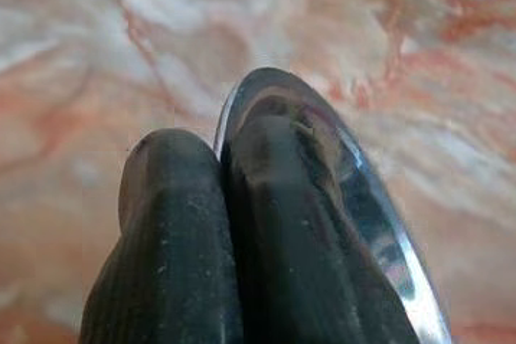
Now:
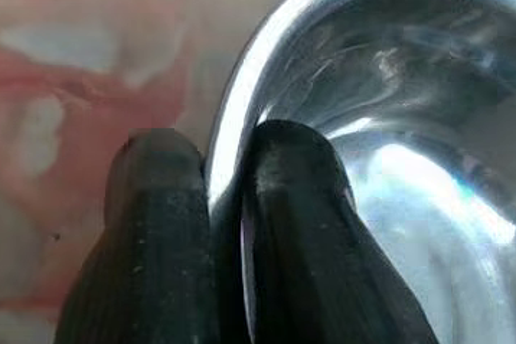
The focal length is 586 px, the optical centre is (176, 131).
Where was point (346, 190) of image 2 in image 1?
on the gripper
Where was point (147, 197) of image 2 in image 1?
on the gripper
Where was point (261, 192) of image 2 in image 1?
on the gripper
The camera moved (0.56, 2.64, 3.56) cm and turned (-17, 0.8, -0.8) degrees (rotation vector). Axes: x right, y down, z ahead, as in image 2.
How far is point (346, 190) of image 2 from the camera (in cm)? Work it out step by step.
Match in image 1: it moves with the camera, so can't triangulate
Depth by eye ≈ 7.9 cm
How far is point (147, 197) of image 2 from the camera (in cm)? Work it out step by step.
Match in image 1: it moves with the camera, so can't triangulate
Depth by eye ≈ 7.2 cm
